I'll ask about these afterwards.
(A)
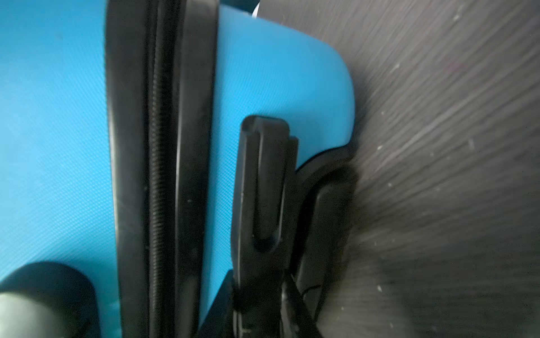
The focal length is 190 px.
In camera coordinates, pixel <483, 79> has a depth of 6 cm.
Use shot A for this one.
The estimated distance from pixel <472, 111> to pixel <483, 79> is 1 cm.
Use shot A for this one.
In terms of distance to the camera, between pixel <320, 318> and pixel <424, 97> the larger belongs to pixel <320, 318>.
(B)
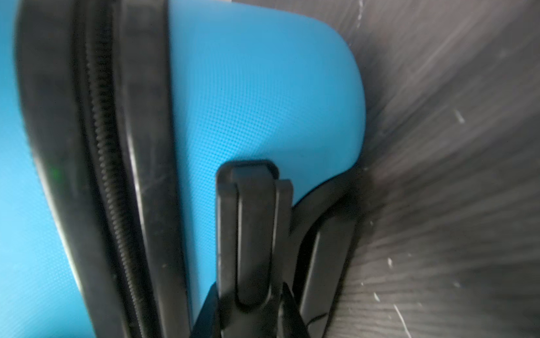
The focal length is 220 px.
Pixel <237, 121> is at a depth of 7 cm.
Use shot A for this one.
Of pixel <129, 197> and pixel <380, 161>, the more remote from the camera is pixel <380, 161>.
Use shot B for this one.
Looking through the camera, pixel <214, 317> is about 7 cm away.
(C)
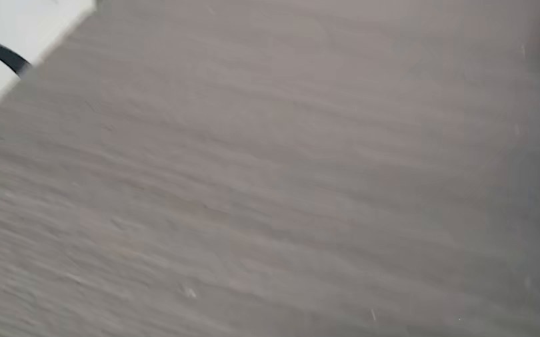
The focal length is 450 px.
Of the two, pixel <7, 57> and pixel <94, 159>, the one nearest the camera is pixel <94, 159>.
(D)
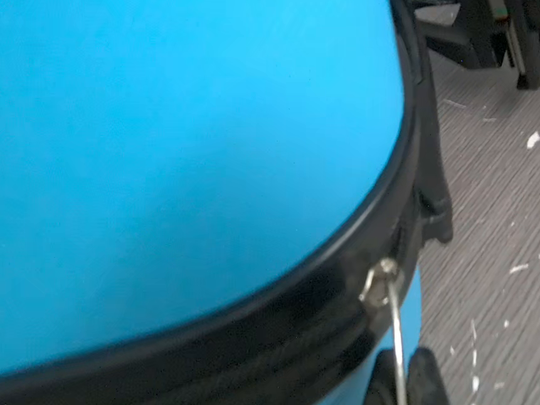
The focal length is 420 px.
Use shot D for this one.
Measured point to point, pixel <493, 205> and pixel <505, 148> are 4 cm apart.
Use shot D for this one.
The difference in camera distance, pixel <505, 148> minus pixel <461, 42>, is 3 cm.
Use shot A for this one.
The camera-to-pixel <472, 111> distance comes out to 7 cm.
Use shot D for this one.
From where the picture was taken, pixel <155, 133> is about 7 cm away.
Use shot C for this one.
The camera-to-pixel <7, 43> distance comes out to 32 cm.
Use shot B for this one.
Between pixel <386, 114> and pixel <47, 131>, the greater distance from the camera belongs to pixel <386, 114>.
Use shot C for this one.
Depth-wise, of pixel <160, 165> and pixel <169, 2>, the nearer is pixel <160, 165>.
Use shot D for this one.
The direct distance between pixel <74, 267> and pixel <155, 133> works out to 2 cm.
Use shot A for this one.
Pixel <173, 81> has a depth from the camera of 7 cm.
